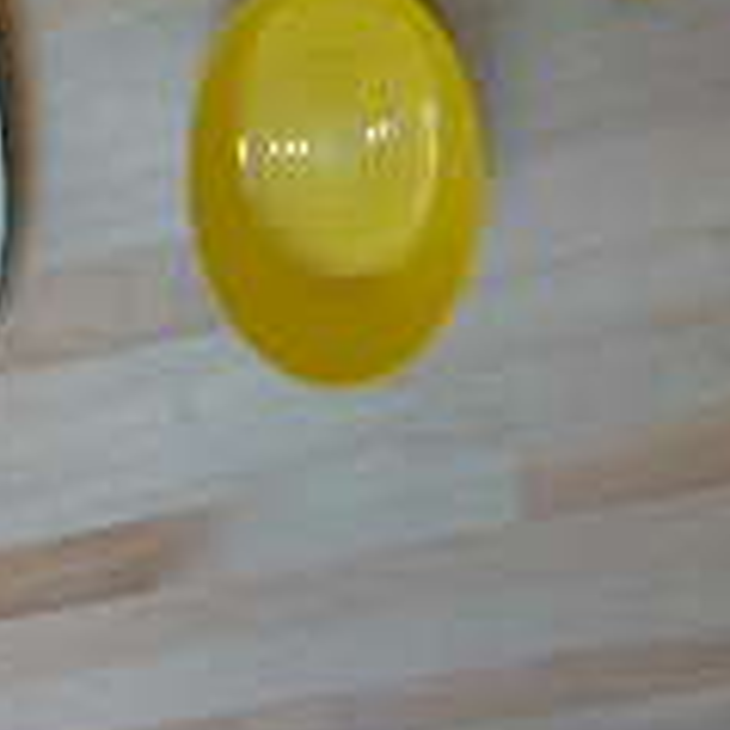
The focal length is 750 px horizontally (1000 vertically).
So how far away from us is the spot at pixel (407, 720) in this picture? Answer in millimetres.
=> Approx. 460 mm.
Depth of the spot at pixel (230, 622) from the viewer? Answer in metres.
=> Approx. 0.433 m.
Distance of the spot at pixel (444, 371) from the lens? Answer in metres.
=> Approx. 0.375 m.
